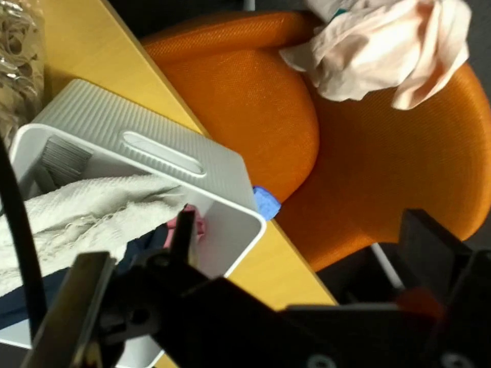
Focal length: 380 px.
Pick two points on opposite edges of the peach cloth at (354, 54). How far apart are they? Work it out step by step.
Real size ≈ 26.4 cm
Opposite edges: (281, 54), (468, 54)
Apparent size = 468 - 281 = 187 px
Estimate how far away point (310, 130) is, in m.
0.885
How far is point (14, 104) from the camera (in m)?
0.384
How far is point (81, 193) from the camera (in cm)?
47.2
